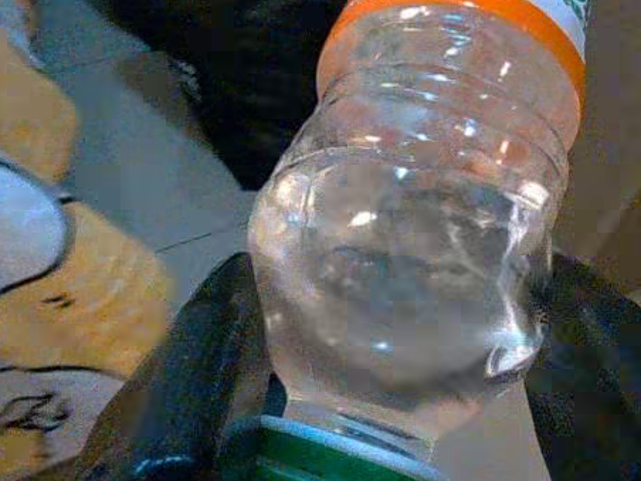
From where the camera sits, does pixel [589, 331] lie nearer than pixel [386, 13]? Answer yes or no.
Yes.

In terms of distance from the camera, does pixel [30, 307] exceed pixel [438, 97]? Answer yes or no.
Yes.

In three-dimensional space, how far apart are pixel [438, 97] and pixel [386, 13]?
Around 25 millimetres.

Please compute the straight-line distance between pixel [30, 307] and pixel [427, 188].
Around 416 millimetres.

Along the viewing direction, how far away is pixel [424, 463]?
Around 85 millimetres.

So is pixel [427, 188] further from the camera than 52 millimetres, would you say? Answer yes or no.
Yes.

